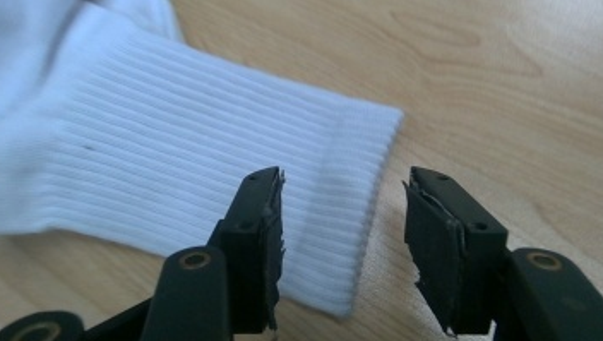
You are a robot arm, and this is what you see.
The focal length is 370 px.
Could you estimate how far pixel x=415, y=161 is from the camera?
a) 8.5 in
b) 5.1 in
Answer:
b
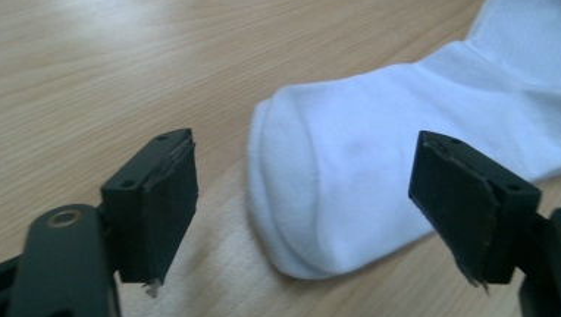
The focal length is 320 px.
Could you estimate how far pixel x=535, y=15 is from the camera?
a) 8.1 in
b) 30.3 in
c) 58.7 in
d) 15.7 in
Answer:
a
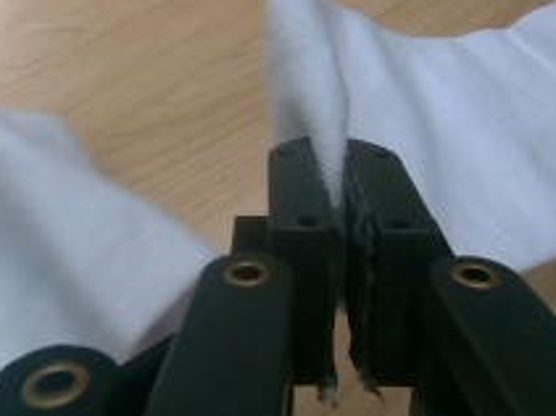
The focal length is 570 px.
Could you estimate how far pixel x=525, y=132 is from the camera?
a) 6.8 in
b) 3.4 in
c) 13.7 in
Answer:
a
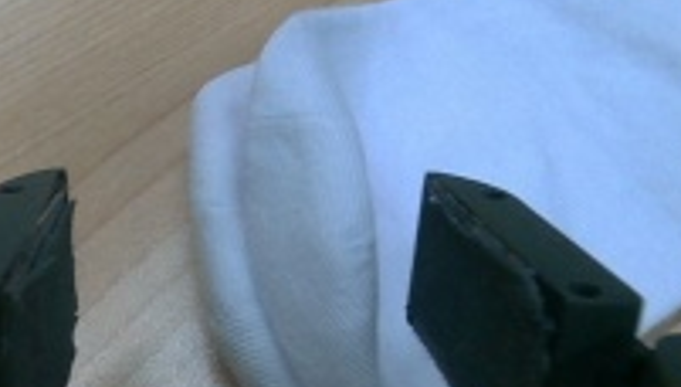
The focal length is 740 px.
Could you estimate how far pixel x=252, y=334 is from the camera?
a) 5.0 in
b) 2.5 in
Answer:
a
